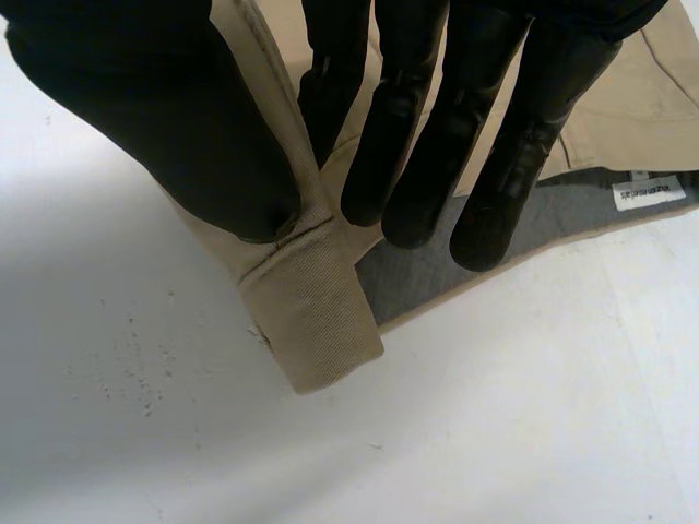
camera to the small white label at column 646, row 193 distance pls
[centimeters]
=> 27.6 cm
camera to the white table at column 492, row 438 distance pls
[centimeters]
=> 18.7 cm
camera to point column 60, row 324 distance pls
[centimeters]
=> 13.9 cm
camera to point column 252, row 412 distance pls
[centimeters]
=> 15.4 cm
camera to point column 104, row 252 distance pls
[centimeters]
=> 14.8 cm
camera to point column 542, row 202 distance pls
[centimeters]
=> 23.4 cm
